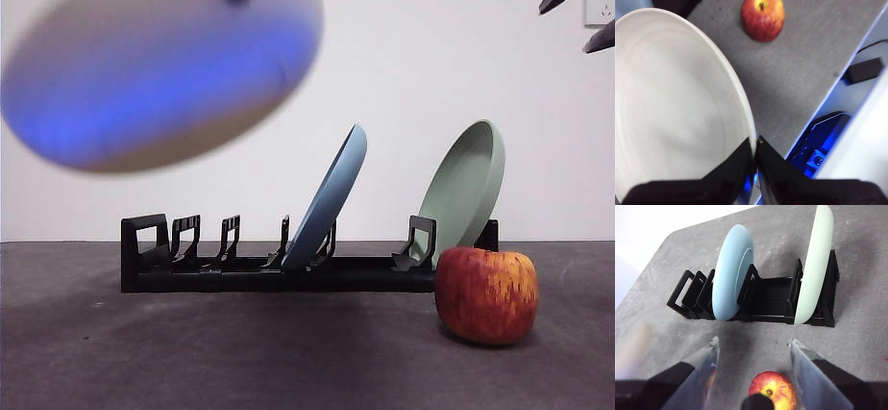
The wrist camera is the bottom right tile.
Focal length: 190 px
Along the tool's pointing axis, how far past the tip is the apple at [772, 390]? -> Approximately 10.6 centimetres
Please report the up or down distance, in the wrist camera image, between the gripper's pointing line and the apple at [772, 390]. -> 14.5 centimetres down
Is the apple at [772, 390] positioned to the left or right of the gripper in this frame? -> Right
